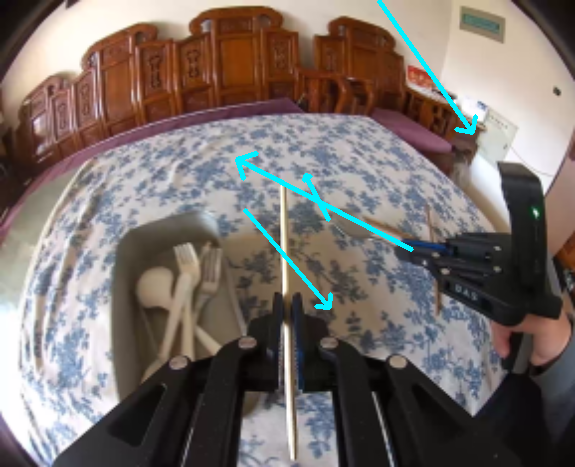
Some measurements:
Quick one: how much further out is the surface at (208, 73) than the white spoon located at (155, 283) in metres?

0.670 metres.

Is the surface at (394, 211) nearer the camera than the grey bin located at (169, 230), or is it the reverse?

The grey bin located at (169, 230).

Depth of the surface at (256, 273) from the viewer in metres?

0.249 metres.

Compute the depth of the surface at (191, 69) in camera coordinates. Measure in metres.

0.828 metres.

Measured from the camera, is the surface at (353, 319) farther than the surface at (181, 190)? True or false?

False.

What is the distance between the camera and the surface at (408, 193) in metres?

0.374 metres.

